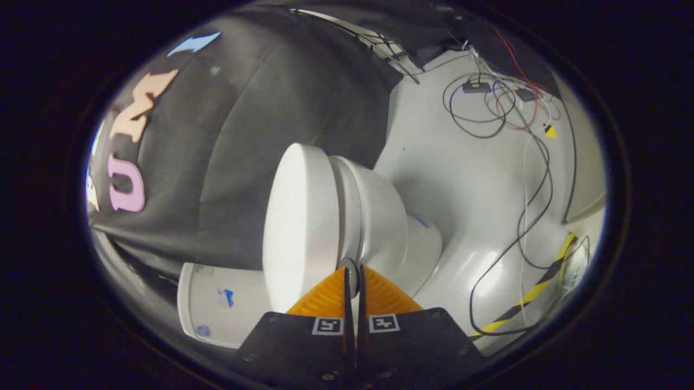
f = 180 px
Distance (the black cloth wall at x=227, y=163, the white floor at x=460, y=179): 72.6 cm
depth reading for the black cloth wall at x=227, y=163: 50.5 cm
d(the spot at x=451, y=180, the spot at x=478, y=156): 10.6 cm
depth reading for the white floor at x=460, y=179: 38.9 cm
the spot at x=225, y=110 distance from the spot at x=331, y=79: 39.5 cm
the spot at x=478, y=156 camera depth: 34.7 cm
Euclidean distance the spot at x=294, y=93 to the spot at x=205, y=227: 70.4 cm
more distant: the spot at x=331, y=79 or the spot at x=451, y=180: The spot at x=331, y=79
